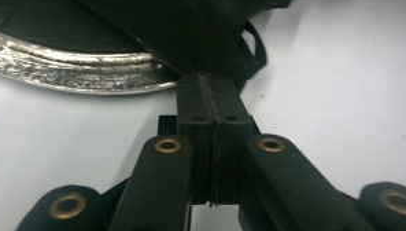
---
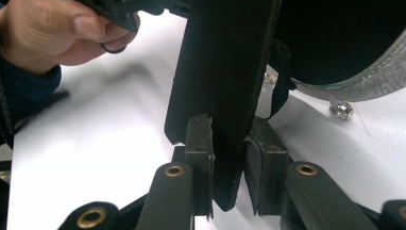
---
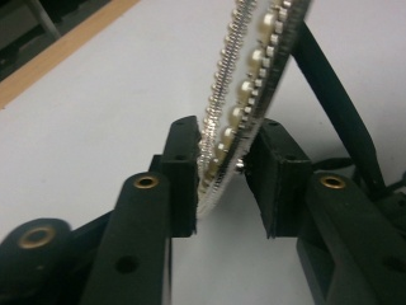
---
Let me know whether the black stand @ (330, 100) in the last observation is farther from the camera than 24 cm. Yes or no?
No

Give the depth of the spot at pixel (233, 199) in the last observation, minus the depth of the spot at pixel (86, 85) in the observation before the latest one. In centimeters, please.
-8.7 cm

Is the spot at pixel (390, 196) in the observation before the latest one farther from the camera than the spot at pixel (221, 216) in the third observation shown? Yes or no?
No

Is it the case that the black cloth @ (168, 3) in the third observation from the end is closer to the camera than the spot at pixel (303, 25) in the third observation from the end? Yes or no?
Yes

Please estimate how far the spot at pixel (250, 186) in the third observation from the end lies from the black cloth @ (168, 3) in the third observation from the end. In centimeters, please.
Approximately 7.3 cm

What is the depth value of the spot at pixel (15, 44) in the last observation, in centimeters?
Approximately 155.1 cm

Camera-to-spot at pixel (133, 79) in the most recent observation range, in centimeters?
Approximately 28.8 cm

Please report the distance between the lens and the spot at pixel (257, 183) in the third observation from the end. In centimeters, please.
Approximately 6.9 cm

